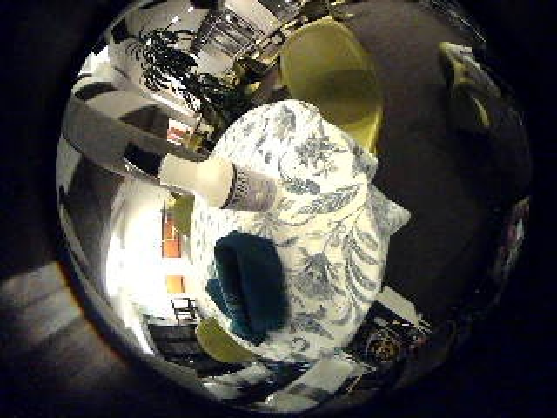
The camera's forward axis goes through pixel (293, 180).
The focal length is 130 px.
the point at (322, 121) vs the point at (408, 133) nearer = point at (322, 121)
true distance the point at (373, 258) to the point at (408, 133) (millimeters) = 1094
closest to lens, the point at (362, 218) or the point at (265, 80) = point at (362, 218)
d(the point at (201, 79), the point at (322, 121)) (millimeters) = 1841
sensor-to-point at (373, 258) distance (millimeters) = 142
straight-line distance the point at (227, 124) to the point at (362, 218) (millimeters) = 1959
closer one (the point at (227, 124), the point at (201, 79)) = point at (201, 79)
